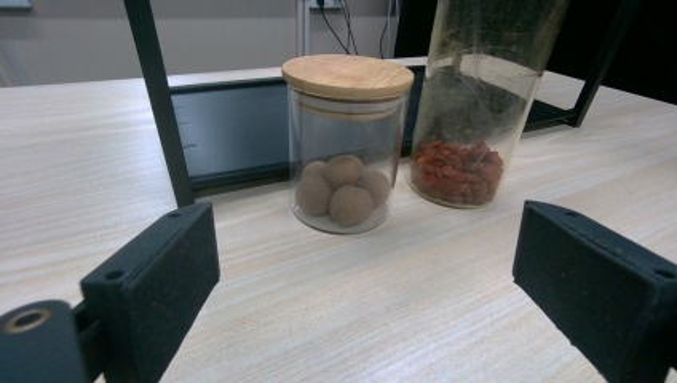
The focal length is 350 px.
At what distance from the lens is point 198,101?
0.34 meters

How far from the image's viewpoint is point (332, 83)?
0.15m

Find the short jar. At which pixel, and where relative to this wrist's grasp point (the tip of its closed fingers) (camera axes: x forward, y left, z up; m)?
[344, 144], offset (0.056, 0.007, 0.029)

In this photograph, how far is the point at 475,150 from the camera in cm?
20.9

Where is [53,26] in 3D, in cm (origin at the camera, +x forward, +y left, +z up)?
(124.1, 102.4, 59.6)

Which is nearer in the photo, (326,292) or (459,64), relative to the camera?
(326,292)

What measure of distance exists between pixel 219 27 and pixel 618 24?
1.49 m

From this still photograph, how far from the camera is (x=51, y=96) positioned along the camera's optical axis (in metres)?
0.37

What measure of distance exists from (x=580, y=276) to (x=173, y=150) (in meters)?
0.19

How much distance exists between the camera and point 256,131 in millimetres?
292

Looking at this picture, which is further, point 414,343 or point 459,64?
point 459,64

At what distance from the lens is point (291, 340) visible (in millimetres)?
142

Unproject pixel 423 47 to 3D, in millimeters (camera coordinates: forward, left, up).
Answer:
(1478, -374, 618)

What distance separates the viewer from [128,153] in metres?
0.27

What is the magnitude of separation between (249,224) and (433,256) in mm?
107

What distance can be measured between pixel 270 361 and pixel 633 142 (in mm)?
393

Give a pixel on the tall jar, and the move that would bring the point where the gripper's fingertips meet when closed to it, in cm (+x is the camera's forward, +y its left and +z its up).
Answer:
(478, 104), offset (8.2, -6.9, 5.6)

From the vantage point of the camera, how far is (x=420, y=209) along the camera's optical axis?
225 millimetres

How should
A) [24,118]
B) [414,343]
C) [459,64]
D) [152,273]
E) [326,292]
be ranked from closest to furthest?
[152,273], [414,343], [326,292], [459,64], [24,118]
